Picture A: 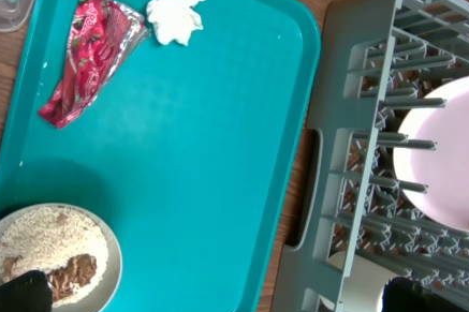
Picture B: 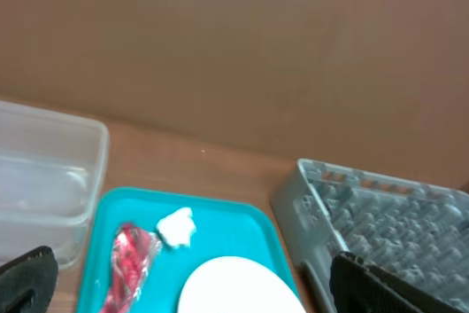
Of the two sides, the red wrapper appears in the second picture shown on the left.
